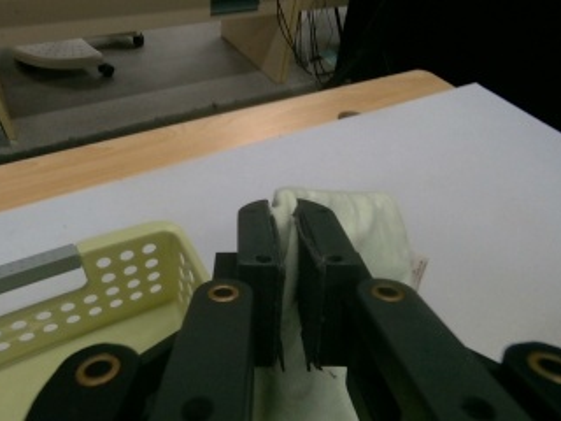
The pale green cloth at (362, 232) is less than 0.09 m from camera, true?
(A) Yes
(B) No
B
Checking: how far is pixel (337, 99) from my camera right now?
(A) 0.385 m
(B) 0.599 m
B
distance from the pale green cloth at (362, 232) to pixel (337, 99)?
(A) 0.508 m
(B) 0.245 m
A
